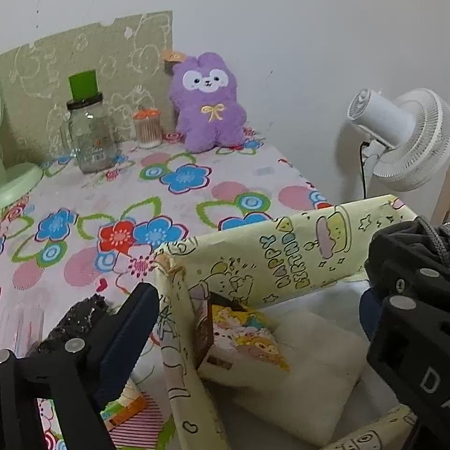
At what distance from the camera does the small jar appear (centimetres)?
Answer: Looks like 53.1 cm.
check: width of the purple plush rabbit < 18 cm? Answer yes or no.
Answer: yes
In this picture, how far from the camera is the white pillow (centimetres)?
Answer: Somewhere near 16.2 cm.
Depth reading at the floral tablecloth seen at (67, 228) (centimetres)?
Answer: Roughly 34.2 cm.
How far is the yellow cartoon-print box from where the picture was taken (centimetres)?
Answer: It's 21.7 cm away.
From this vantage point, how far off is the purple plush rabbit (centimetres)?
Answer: 50.5 cm.
